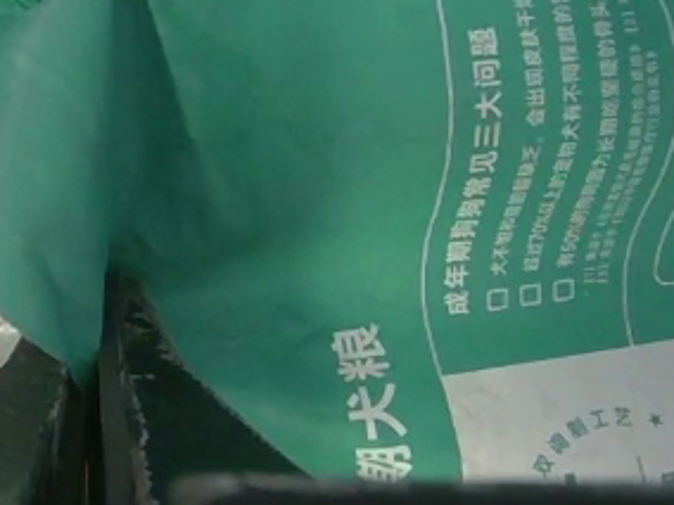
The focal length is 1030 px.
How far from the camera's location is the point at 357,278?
0.165m

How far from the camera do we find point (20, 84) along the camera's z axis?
12.5cm

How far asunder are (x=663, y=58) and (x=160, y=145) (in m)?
0.083

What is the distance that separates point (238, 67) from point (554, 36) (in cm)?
5.0

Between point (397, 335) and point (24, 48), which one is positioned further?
point (397, 335)

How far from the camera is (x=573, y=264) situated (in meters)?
0.176

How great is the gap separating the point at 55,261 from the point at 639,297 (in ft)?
0.332

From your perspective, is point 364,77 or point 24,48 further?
point 364,77

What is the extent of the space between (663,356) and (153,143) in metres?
0.090

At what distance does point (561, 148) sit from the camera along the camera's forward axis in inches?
6.78

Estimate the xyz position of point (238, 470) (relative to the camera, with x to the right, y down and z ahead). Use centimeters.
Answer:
(-0.8, 1.7, 8.2)

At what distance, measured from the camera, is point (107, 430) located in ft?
0.291

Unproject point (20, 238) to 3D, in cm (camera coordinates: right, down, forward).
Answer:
(-3.7, -0.1, 11.5)

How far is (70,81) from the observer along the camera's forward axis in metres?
0.126

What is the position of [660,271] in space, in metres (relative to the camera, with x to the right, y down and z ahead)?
(0.050, 0.003, 0.180)

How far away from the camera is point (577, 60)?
170 millimetres

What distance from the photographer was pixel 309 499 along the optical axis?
0.036m

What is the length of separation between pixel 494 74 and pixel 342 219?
32 mm

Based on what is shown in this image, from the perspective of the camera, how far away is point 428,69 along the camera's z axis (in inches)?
6.38

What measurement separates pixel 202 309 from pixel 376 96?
42 millimetres
